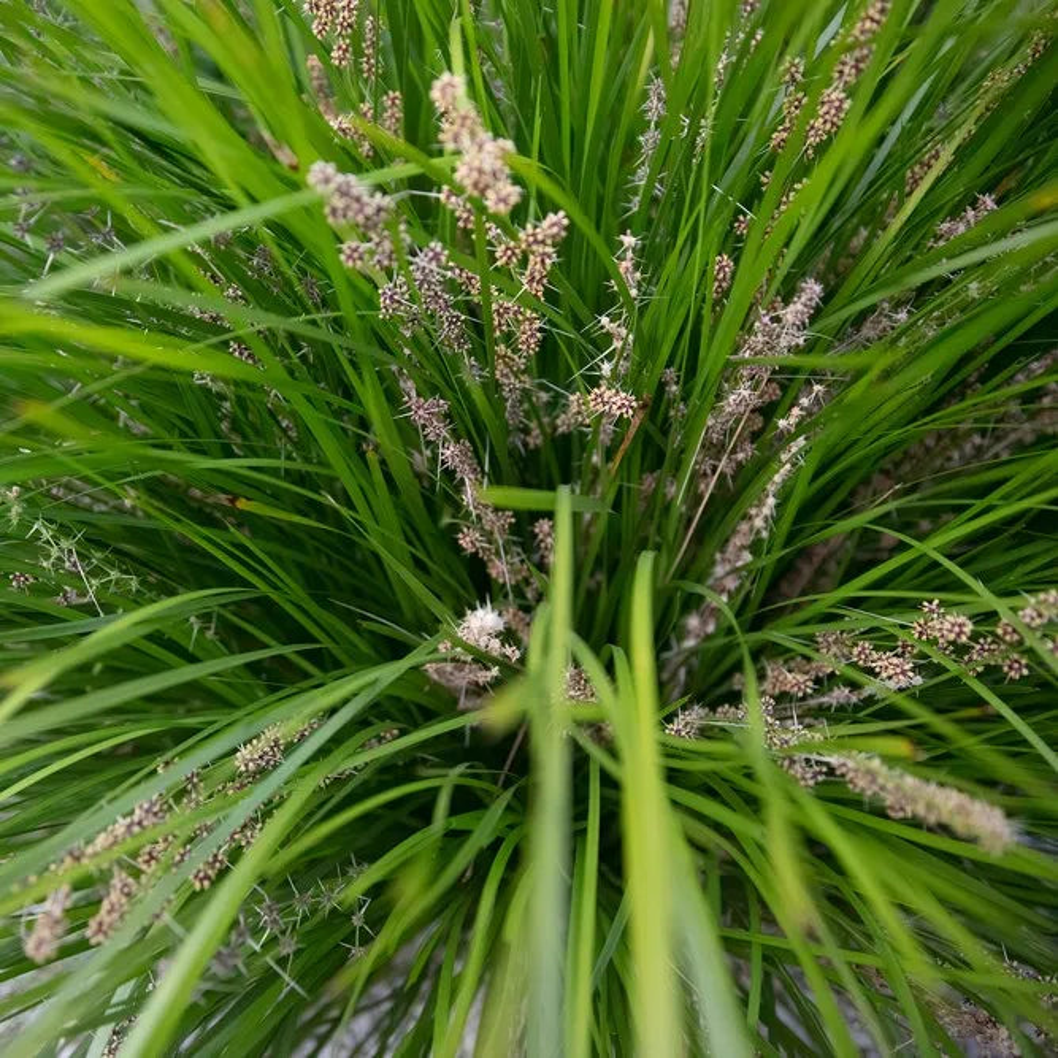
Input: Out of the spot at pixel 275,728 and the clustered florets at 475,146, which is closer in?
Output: the clustered florets at 475,146
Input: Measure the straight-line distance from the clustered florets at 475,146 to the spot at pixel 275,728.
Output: about 12.6 inches
